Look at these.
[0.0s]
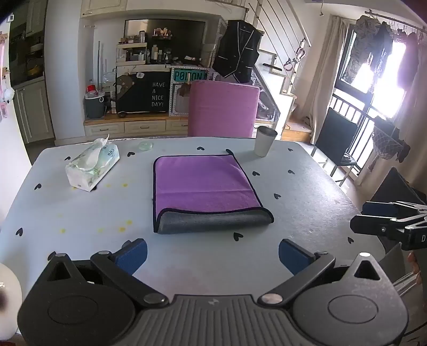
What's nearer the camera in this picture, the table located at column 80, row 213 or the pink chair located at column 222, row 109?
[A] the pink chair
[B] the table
B
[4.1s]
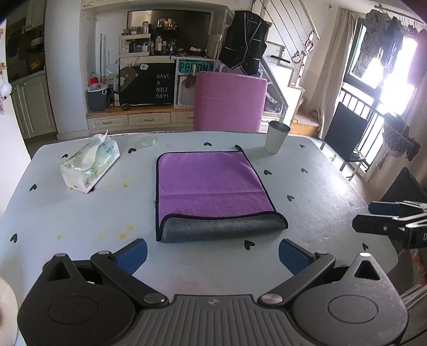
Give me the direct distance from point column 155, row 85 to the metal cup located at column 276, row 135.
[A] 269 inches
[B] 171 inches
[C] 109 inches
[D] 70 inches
D
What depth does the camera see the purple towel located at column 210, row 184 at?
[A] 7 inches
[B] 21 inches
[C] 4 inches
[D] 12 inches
B
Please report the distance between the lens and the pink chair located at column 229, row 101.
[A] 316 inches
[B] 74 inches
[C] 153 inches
B
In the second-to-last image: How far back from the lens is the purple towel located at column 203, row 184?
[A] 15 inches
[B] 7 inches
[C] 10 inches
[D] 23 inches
D
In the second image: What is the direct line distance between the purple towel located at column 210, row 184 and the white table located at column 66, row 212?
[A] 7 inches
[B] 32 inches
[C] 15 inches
C
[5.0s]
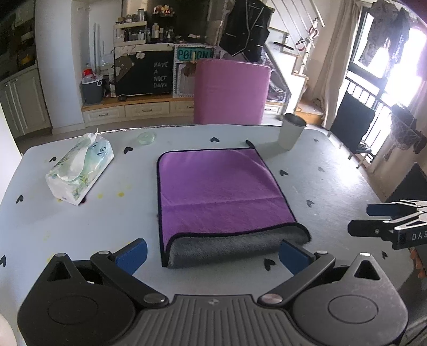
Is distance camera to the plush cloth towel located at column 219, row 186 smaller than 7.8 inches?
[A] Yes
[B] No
B
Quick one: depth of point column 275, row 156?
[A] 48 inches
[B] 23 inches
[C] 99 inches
B
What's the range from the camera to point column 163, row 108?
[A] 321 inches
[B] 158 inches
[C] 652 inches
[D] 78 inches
D
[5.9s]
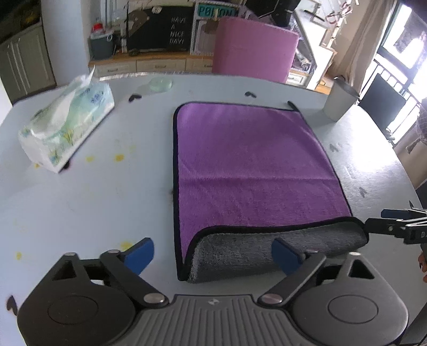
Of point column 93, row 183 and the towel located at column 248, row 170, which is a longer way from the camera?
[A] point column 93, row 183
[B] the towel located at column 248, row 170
B
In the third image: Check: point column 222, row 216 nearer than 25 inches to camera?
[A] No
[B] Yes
B
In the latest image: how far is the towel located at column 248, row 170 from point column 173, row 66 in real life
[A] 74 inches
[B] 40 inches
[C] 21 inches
A
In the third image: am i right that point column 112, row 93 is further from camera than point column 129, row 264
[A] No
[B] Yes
B
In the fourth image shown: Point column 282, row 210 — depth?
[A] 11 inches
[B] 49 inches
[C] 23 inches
A
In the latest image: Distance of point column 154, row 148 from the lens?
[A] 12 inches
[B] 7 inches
A
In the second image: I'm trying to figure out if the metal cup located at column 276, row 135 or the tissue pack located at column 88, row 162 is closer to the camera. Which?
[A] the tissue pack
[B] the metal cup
A
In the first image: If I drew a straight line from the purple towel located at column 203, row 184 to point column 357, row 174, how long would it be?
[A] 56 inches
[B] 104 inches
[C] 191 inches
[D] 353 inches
B
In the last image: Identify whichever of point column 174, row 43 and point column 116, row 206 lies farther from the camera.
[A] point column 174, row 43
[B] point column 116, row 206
A
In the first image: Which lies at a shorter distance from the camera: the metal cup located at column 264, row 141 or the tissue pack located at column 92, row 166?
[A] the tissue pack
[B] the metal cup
A
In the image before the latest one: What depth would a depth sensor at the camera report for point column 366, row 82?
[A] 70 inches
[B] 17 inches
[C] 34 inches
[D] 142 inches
A
